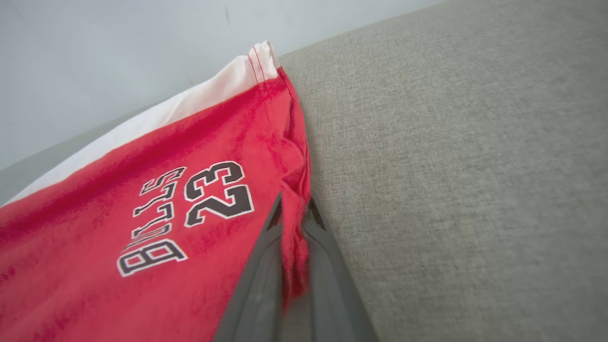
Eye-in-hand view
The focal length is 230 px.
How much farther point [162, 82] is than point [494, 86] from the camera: 22.6 centimetres.
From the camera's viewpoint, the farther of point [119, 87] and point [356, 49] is point [119, 87].
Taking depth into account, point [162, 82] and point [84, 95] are 14.5 centimetres apart.
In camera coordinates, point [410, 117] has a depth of 14.0 centimetres.
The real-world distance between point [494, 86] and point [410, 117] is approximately 5.4 centimetres.
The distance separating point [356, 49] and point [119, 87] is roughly 37.9 centimetres.
